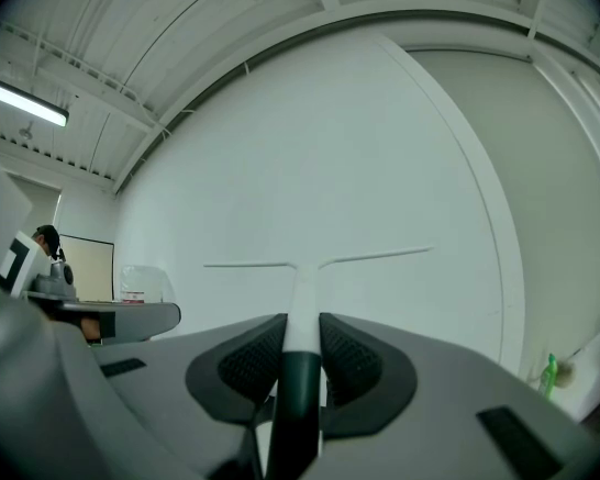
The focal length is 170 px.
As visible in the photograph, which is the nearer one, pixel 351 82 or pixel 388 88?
pixel 388 88

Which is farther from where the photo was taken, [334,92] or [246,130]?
[246,130]

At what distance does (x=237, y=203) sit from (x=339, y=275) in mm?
499

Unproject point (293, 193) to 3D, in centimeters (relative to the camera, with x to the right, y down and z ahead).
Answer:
(-2.2, -16.2, 56.8)

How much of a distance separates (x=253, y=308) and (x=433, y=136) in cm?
85.7

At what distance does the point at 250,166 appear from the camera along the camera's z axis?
68.0cm

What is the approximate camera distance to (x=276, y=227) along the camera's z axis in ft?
1.889

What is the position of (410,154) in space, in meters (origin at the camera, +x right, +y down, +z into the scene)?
(0.349, -0.266, 0.424)

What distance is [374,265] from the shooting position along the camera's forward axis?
0.434m

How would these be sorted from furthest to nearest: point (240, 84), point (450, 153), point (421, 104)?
point (240, 84) > point (421, 104) > point (450, 153)

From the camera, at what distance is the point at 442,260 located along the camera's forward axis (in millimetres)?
360

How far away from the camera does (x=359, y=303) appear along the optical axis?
1.424ft

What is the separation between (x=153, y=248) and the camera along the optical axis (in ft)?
3.238

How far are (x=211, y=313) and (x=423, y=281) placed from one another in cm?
79.1

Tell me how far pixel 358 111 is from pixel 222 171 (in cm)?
68.5

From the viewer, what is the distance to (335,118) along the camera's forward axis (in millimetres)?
546

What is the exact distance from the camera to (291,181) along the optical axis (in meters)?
0.579
